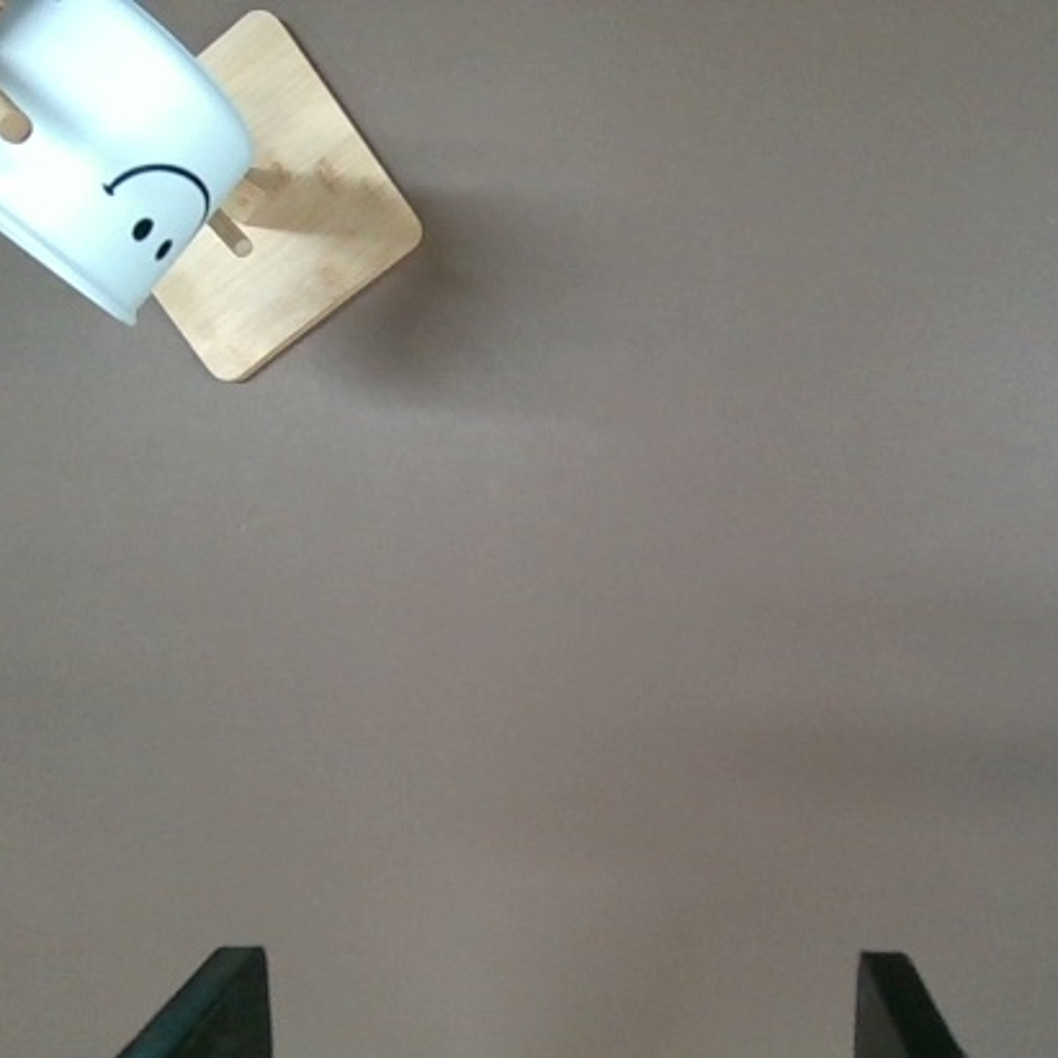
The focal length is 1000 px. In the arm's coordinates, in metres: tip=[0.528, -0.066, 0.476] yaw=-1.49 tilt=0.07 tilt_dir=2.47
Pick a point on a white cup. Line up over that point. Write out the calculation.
White cup: at (135, 153)
Spot straight below the gripper: (645, 622)
Gap right in the image ≈ -0.164 m
Gap up in the image ≈ 0.204 m
Image right, in the arm's axes = (cos(yaw), sin(yaw)) = (cos(-1.49), sin(-1.49)) = (0.081, -0.997)
Image up, in the arm's axes = (-sin(yaw), cos(yaw)) = (0.997, 0.081)
Move = gap right * image right + gap up * image up = -0.164 * (0.081, -0.997) + 0.204 * (0.997, 0.081) = (0.190, 0.180) m
New position = tip + move = (0.528, -0.066) + (0.190, 0.180) = (0.718, 0.114) m
Length of the move = sqrt(0.190^2 + 0.180^2) = 0.262 m
Lined up already (within 0.02 m)? 0.262 >= 0.02, so no
